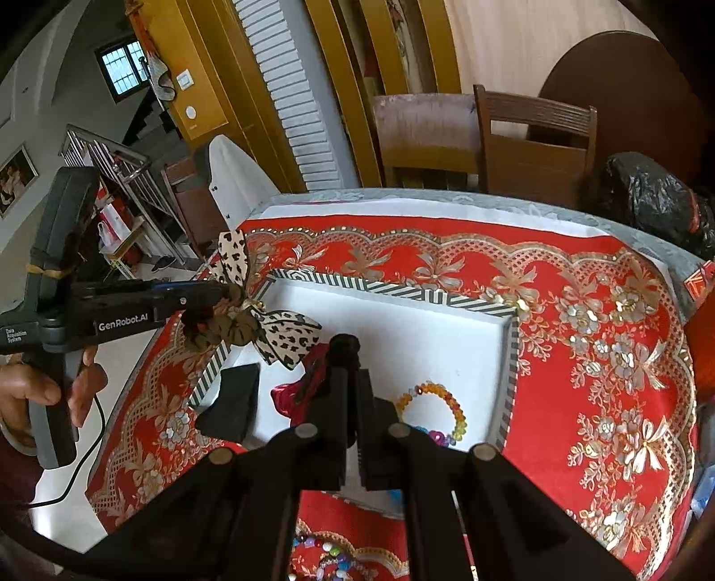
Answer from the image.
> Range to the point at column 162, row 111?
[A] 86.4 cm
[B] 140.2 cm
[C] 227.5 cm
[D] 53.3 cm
C
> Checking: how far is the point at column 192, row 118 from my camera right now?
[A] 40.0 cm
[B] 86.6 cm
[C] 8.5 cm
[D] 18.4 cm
B
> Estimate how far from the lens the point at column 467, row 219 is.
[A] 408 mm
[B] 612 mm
A
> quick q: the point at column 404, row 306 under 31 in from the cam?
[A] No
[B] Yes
B
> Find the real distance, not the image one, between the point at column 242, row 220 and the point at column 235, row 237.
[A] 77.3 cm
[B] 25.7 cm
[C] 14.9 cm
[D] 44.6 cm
A
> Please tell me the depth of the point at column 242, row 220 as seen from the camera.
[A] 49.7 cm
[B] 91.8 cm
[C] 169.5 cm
B
